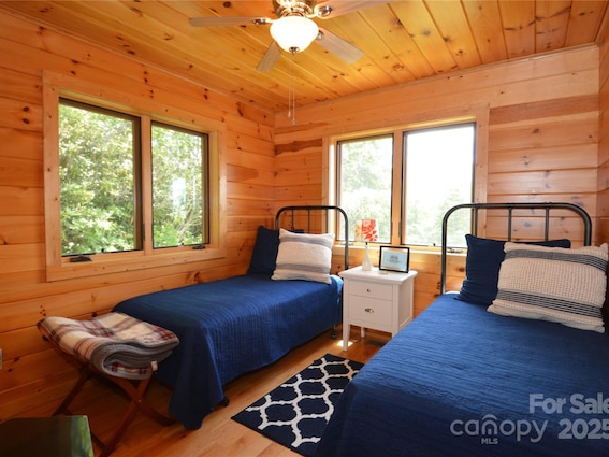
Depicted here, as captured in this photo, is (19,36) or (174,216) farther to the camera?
(174,216)

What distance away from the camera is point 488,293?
6.69ft

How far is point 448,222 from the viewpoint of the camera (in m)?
2.81

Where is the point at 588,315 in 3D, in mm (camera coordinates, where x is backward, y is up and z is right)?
(-1659, -420, 1367)

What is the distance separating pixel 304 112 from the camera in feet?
11.6

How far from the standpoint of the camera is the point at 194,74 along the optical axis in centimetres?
271

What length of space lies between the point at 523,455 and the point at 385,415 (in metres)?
0.36

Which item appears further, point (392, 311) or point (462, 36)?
point (392, 311)

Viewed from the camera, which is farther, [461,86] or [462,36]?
[461,86]

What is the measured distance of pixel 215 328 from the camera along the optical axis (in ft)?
6.20

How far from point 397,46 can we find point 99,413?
2.96 m

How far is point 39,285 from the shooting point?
197 centimetres

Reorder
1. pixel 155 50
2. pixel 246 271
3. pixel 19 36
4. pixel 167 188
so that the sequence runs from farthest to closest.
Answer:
pixel 246 271 → pixel 167 188 → pixel 155 50 → pixel 19 36

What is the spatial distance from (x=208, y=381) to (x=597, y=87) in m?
2.96

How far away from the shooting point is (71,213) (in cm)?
218

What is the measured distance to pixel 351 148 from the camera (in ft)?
11.0

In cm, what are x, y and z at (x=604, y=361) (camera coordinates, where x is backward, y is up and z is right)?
(-130, -51, 113)

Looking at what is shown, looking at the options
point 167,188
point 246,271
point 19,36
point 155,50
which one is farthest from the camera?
point 246,271

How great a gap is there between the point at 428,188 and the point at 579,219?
1046 mm

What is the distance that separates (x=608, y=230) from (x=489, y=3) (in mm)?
1363

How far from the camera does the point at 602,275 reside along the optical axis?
66.5 inches

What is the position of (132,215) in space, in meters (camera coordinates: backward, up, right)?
(-2.55, 0.10, -1.32)

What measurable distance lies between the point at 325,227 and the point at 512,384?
2388 millimetres
